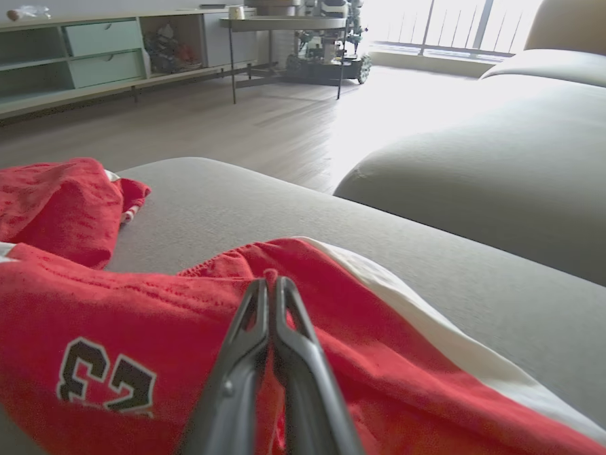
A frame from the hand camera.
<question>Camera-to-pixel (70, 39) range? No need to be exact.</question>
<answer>Roughly 1.6 m</answer>
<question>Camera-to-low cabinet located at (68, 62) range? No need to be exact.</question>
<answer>Roughly 1.7 m</answer>
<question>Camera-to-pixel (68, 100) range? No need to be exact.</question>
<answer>Roughly 2.0 m</answer>
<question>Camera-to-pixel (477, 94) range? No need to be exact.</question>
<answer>Roughly 1.0 m</answer>
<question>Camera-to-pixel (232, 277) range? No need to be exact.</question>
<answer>Roughly 0.2 m</answer>
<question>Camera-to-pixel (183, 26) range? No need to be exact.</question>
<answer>Roughly 2.3 m</answer>
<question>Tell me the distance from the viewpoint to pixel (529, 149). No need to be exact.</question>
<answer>Roughly 0.6 m</answer>
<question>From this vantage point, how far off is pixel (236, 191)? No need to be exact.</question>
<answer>Roughly 0.4 m</answer>
